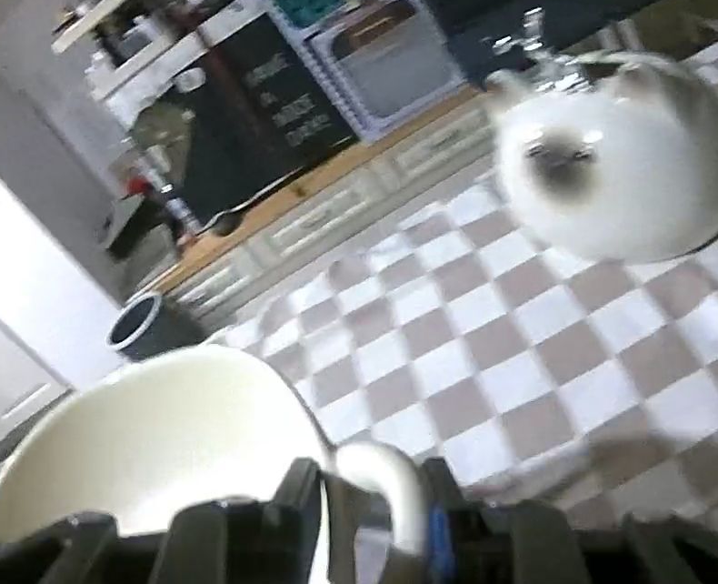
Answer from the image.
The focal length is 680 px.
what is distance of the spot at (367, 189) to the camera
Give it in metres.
approximately 2.153 metres
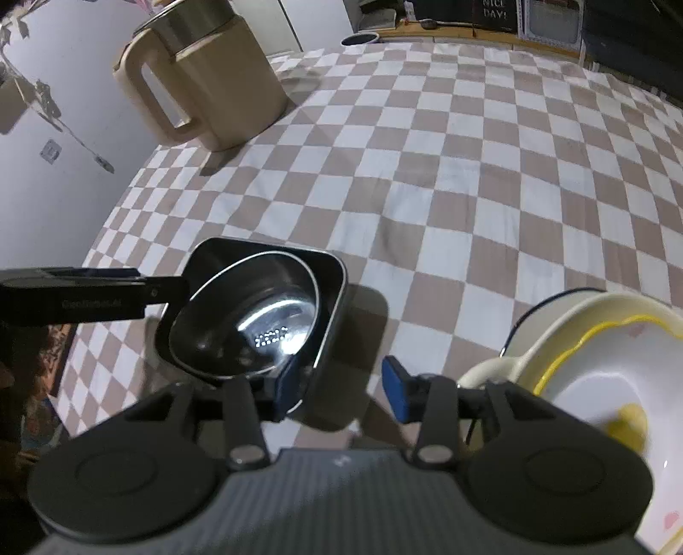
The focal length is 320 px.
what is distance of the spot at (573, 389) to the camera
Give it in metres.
approximately 0.146 metres
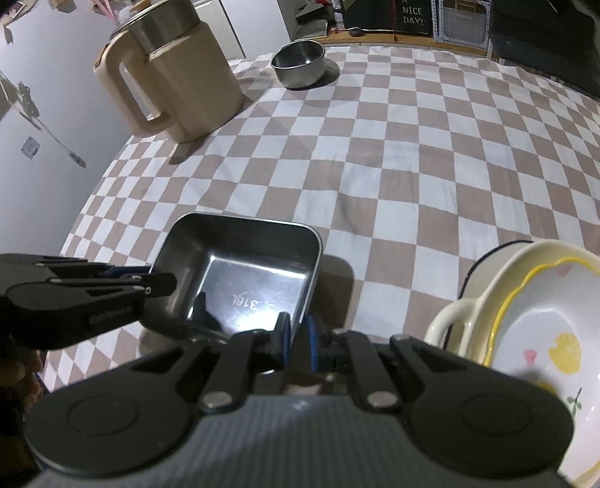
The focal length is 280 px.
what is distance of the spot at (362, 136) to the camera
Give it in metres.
approximately 0.288 metres
